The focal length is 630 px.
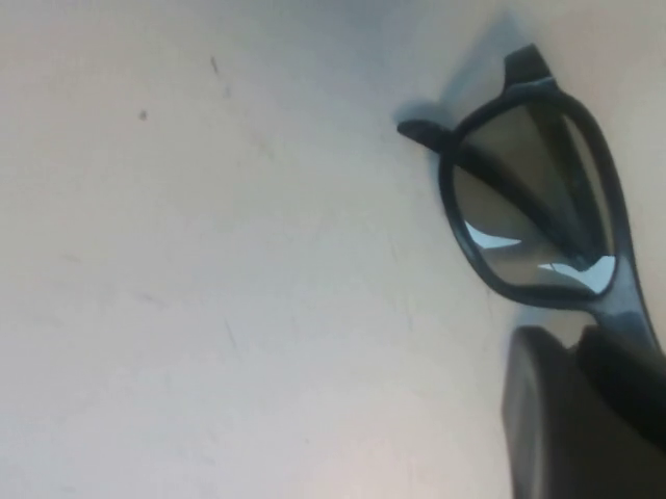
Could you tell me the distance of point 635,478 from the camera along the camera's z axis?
69 millimetres

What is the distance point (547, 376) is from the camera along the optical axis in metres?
0.096

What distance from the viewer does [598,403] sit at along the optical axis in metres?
0.087

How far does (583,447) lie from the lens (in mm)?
76

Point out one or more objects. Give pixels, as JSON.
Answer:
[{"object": "glasses", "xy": [531, 208]}]

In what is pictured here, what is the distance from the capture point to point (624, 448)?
76 mm

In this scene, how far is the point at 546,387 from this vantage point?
0.094 metres

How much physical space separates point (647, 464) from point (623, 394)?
2.7 centimetres

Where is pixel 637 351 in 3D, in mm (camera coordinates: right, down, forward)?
(50, 15, 104)

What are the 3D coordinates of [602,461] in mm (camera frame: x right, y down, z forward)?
(31, 23, 73)

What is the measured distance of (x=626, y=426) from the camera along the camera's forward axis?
0.082 m

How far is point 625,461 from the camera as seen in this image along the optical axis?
2.86 inches
